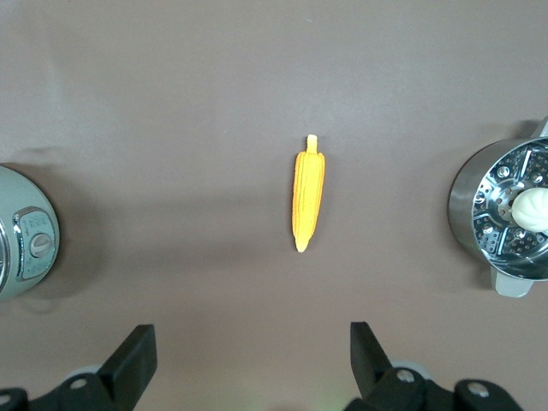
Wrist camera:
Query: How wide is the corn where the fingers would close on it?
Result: 4.8 cm
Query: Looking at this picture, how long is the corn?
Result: 21.2 cm
